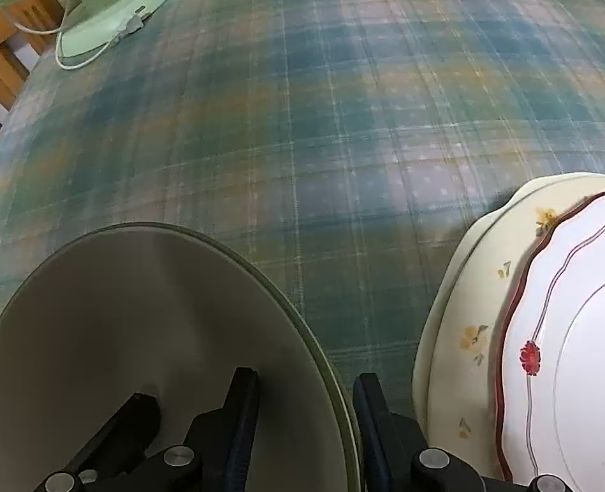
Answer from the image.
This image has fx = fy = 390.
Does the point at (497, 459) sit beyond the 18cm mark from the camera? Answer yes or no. No.
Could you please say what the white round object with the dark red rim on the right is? A plate
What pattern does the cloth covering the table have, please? A plaid pattern
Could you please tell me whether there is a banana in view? No, there isn't.
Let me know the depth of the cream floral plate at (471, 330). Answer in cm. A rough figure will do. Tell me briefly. It's roughly 13cm from the lens.
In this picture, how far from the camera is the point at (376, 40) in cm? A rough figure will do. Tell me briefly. Roughly 27cm.
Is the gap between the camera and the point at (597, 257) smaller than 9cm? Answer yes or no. No.
